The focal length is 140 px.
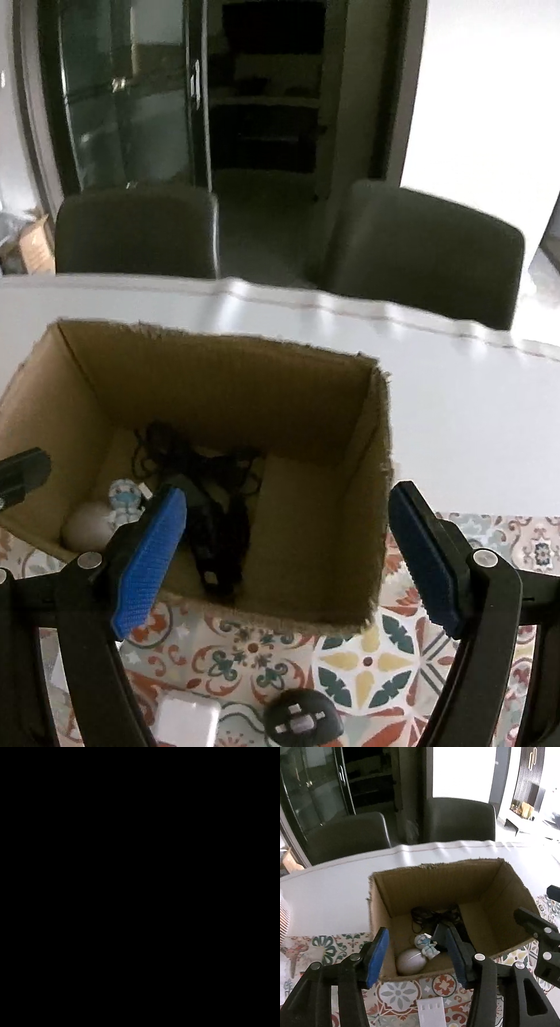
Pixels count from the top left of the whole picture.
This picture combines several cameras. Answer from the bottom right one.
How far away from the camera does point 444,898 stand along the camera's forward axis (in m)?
0.284

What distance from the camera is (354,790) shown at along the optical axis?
6.902ft

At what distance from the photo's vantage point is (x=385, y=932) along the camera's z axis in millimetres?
108

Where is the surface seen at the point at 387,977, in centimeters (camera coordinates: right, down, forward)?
(-3.4, 9.4, 12.3)

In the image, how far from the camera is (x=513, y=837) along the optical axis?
6.537 ft

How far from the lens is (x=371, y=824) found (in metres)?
0.463

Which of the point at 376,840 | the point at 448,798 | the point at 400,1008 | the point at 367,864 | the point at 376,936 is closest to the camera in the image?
the point at 376,936

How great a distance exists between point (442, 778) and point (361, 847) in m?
0.987

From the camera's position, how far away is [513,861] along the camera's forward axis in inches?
17.84

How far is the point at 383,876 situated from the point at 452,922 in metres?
0.178

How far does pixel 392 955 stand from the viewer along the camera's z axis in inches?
8.98

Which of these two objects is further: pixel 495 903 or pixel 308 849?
pixel 308 849

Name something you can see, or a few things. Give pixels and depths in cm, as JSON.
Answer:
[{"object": "open cardboard box", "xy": [464, 888], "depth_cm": 26.8}, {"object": "white plug adapter", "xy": [432, 1014], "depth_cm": 17.8}, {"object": "patterned mat", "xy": [400, 993], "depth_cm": 21.6}, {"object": "table", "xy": [327, 895], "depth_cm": 36.5}]

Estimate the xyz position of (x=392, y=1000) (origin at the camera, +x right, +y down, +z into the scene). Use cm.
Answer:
(-5.3, 22.0, 20.7)

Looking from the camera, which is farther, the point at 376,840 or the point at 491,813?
the point at 491,813

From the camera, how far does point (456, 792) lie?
106.0 centimetres

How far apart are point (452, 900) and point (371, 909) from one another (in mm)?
186

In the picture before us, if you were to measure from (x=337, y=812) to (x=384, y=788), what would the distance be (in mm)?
1702
